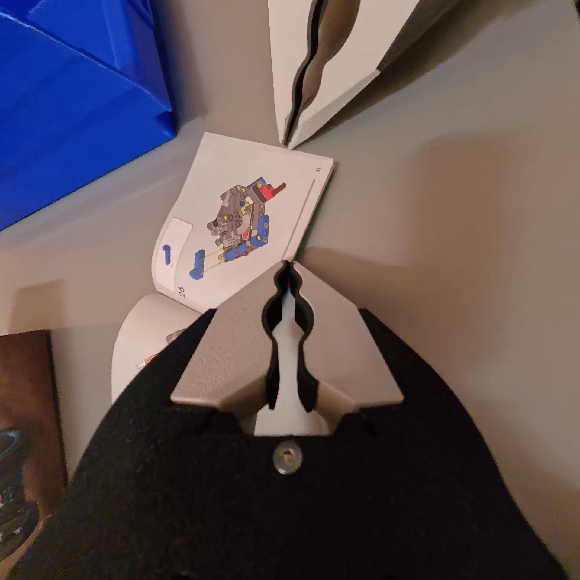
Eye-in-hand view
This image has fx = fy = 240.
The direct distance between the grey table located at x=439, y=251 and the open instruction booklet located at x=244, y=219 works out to 12.5 cm.
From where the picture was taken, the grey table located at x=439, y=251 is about 14.1 cm away.
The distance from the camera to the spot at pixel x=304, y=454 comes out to 5.1 cm.
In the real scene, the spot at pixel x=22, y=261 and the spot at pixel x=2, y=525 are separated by 22.8 cm, point to point.
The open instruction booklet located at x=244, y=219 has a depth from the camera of 17.1 cm.
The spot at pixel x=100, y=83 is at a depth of 13.2 cm.
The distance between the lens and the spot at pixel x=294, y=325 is 16.8 cm.
